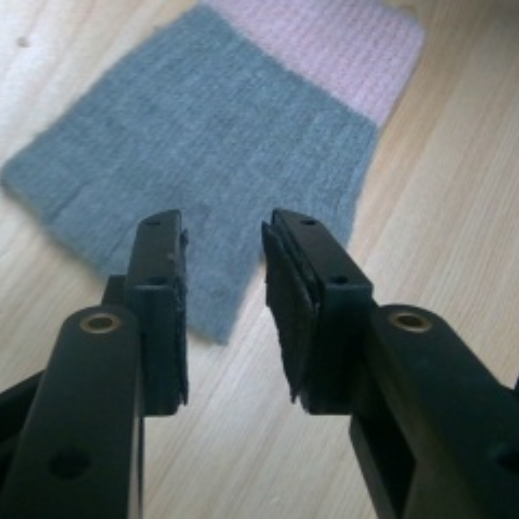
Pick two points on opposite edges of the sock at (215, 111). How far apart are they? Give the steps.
Real size: about 8.9 cm
Endpoints: (151, 39), (307, 212)
Size in the image = sqrt((307 - 151)^2 + (212 - 39)^2) = 233 px
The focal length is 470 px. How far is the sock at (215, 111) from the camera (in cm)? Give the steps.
Distance from the camera = focal length * real size / size in the image = 470 * 8.9 / 233 = 18.0 cm
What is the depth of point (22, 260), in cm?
15.4
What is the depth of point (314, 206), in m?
0.18
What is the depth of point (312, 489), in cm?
16.3
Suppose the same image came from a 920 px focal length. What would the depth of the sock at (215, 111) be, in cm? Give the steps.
Distance from the camera = focal length * real size / size in the image = 920 * 8.9 / 233 = 35.1 cm
